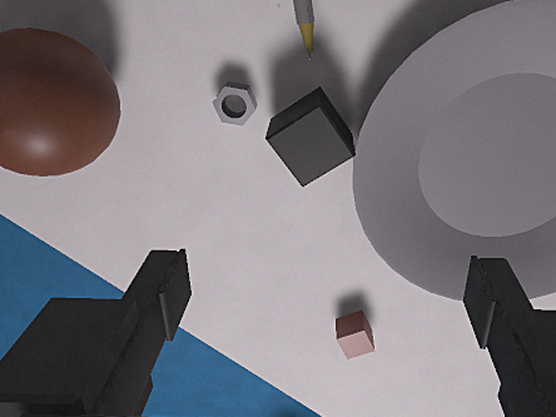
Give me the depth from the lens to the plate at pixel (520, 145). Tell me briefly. It's about 0.265 m away.
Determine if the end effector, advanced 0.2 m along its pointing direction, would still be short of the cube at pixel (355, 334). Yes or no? No.
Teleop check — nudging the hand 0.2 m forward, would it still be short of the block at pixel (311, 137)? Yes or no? No.
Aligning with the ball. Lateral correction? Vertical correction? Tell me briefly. About 0.116 m to the left and 0.026 m up.
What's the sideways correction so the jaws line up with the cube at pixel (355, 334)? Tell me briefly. Close to 0.016 m to the right.
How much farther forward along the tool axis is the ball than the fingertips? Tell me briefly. Around 0.078 m to go.
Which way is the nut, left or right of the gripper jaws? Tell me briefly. Easy: left.
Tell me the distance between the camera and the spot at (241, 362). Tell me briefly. Around 0.347 m.
